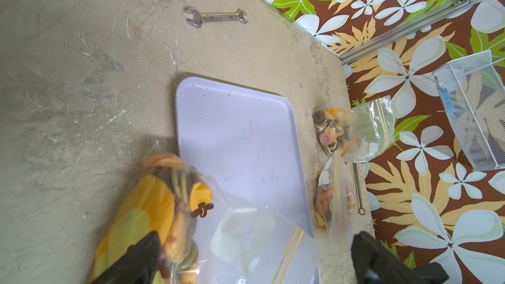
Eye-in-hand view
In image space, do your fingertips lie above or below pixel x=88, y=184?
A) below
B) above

A

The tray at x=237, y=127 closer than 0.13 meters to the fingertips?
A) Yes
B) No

B

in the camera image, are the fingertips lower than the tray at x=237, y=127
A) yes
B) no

A

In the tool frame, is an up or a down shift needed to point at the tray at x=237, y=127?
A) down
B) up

A

